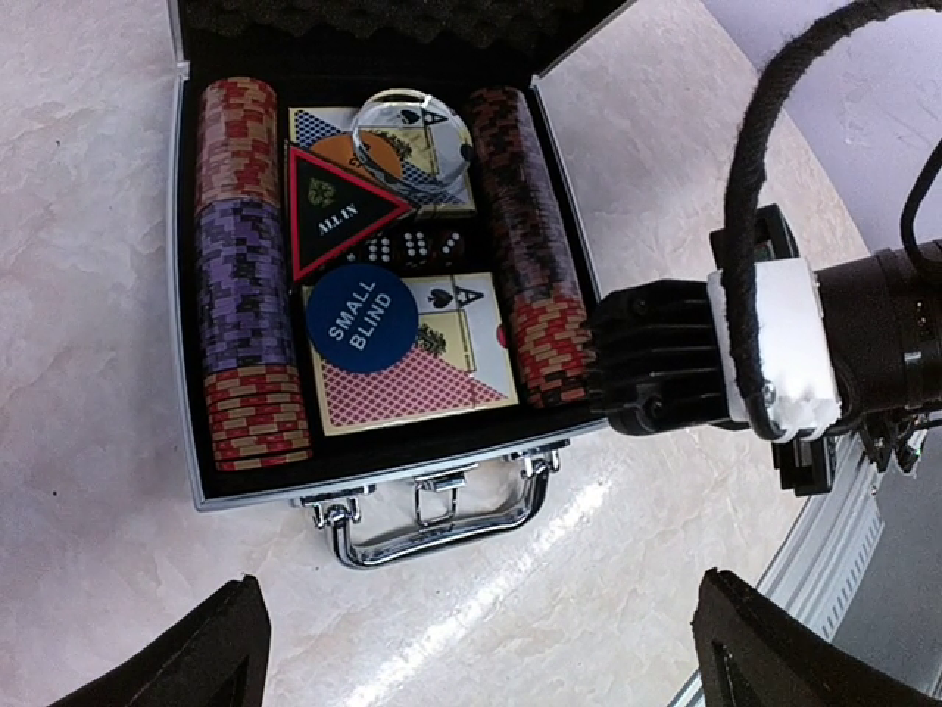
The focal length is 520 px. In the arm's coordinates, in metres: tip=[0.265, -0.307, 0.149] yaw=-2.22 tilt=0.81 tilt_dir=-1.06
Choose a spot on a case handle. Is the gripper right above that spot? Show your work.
Case handle: pixel (443, 533)
Going straight down, the gripper lands at: (359, 548)
Error right in the image ≈ 0.038 m
Error up in the image ≈ 0.006 m
Image right, in the arm's axes = (cos(yaw), sin(yaw)) = (cos(-2.22), sin(-2.22)) = (-0.605, -0.797)
Image up, in the arm's axes = (-sin(yaw), cos(yaw)) = (0.797, -0.605)
Move = error right · image right + error up · image up = 0.038 · (-0.605, -0.797) + 0.006 · (0.797, -0.605) = (-0.018, -0.034) m
New position = tip + move = (0.265, -0.307) + (-0.018, -0.034) = (0.247, -0.341) m
Distance to move = √((-0.018)² + (-0.034)²) = 0.038 m
Lined up (within 0.02 m)? 0.038 ≥ 0.02, so no
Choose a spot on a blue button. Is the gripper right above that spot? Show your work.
Blue button: pixel (361, 308)
Going straight down, the gripper lands at: (359, 548)
Error right in the image ≈ -0.005 m
Error up in the image ≈ 0.101 m
Image right, in the arm's axes = (cos(yaw), sin(yaw)) = (cos(-2.22), sin(-2.22)) = (-0.605, -0.797)
Image up, in the arm's axes = (-sin(yaw), cos(yaw)) = (0.797, -0.605)
Move = error right · image right + error up · image up = -0.005 · (-0.605, -0.797) + 0.101 · (0.797, -0.605) = (0.084, -0.057) m
New position = tip + move = (0.265, -0.307) + (0.084, -0.057) = (0.349, -0.364) m
Distance to move = √(0.084² + (-0.057)²) = 0.102 m
Lined up (within 0.02 m)? 0.102 ≥ 0.02, so no
